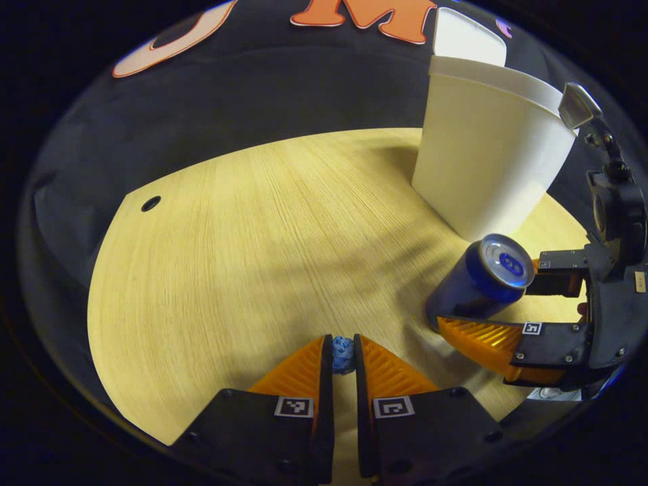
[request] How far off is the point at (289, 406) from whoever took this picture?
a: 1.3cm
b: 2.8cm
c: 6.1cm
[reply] c
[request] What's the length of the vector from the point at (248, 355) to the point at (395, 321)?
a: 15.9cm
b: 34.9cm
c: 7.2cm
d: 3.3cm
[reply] a
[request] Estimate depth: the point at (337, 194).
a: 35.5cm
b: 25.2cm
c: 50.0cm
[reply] a
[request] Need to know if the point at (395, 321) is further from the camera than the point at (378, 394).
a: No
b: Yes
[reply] b
